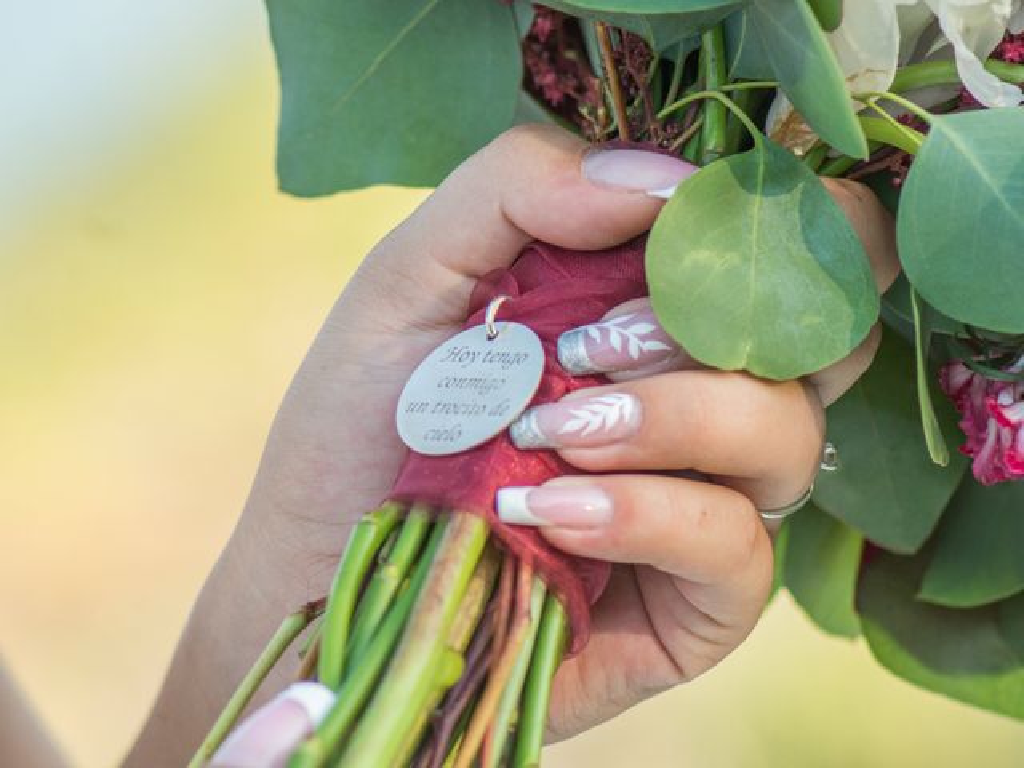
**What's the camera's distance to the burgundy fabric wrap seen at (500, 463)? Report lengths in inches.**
About 13.5 in from the camera.

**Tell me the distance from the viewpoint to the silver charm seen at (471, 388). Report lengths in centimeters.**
35.0 cm or so.

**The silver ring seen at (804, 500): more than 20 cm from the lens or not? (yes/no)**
yes

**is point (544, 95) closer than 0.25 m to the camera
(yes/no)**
no

